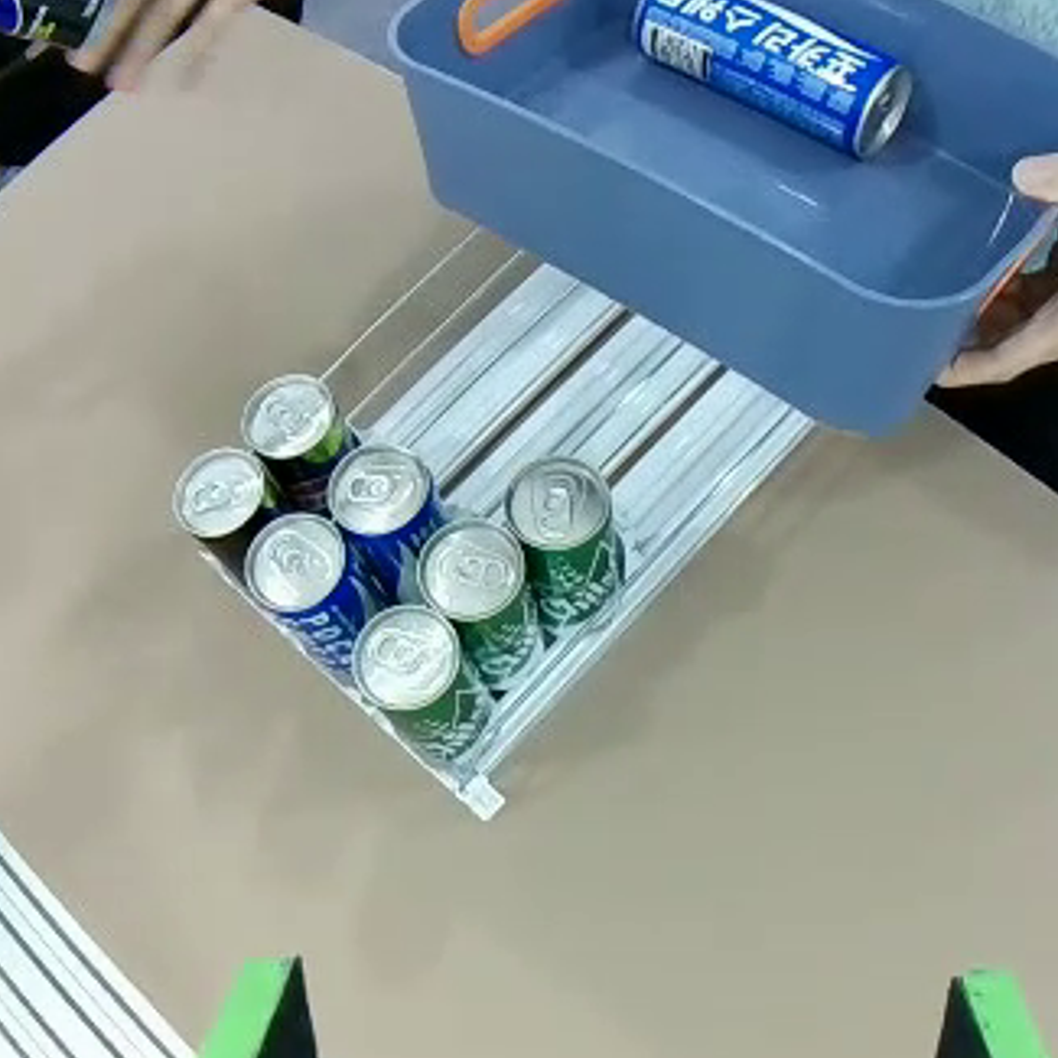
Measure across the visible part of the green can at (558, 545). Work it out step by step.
Real size ≈ 4.6 cm
Edge pixels: (524, 556), (614, 527)
Size in the image = √((614 - 524)² + (556 - 527)²) = 95 px
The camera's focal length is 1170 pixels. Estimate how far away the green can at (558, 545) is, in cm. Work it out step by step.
Depth = focal length × real size / size in the image = 1170 × 4.6 / 95 = 56.7 cm
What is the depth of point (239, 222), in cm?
80.2
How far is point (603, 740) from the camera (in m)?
0.666
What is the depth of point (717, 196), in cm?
51.9
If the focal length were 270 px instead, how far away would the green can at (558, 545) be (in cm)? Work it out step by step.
Depth = focal length × real size / size in the image = 270 × 4.6 / 95 = 13.1 cm
